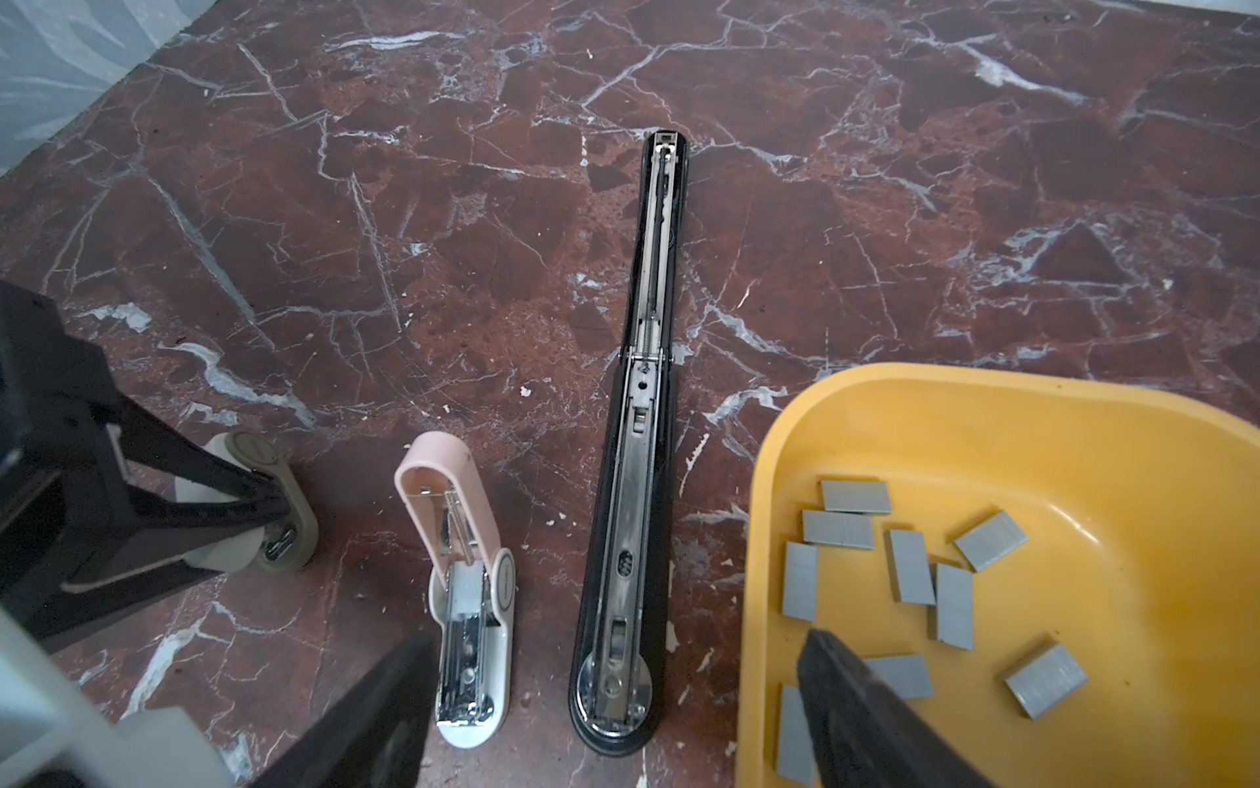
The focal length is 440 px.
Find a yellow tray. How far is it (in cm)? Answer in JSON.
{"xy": [1122, 471], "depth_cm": 15.7}
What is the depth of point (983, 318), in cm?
22.6
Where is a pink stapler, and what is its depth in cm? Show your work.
Position in the image: (435, 477)
Endpoints: (438, 431), (491, 734)
Apparent size = √((491 - 438)² + (734 - 431)²) = 308 px
Actual size ≈ 11.0 cm
Distance = focal length × actual size / apparent size = 440 × 11.0 / 308 = 15.7 cm
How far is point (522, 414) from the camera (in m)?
0.228
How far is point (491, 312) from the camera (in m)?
0.255
